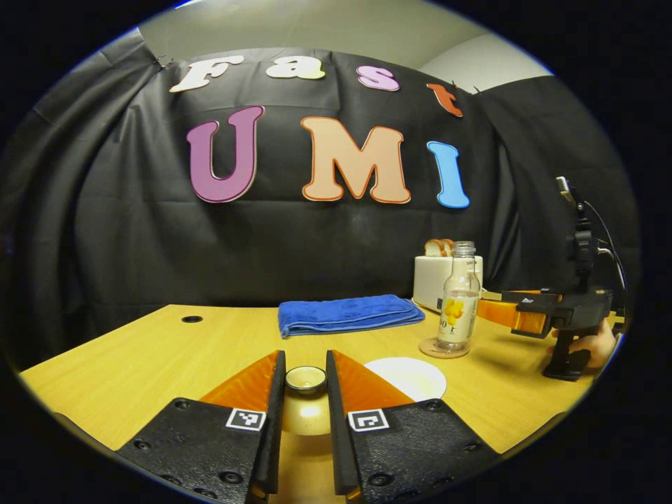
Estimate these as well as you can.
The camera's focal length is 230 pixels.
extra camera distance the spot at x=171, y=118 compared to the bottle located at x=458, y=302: 18 centimetres.
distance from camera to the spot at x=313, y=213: 64 centimetres.
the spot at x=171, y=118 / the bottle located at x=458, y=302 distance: 97 centimetres.
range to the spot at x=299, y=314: 50 centimetres.
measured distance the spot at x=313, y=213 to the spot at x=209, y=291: 41 centimetres.
